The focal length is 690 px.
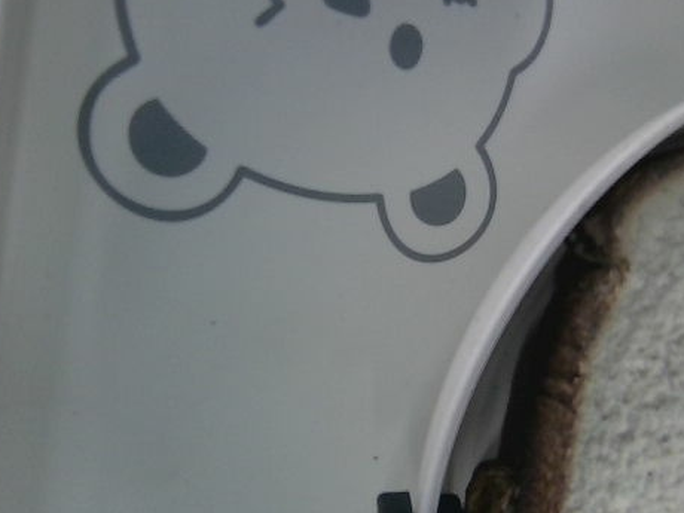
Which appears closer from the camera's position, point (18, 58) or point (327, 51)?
point (18, 58)

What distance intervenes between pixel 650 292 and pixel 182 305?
11.1 cm

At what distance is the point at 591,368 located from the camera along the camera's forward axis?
157 mm

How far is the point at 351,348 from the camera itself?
0.184 meters

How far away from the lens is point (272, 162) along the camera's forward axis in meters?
0.169

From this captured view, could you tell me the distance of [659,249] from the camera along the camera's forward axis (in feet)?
0.529

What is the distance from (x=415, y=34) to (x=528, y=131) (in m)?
0.044

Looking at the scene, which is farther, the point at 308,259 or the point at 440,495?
the point at 308,259

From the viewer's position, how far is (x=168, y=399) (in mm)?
166

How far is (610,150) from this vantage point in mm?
206

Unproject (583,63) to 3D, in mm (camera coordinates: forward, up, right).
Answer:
(201, 56, 70)

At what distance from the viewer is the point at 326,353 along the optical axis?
18.1 centimetres

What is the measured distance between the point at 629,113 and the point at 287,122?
109mm

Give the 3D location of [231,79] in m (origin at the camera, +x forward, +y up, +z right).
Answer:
(0.164, 0.041, -0.026)

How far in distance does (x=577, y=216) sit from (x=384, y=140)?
52 mm

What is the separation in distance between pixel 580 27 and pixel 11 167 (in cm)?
15.5

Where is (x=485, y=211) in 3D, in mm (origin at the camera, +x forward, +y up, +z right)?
(195, 13, 41)

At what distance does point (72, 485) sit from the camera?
6.28 inches

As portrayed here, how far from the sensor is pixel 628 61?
0.681 ft

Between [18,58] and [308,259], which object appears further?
[308,259]
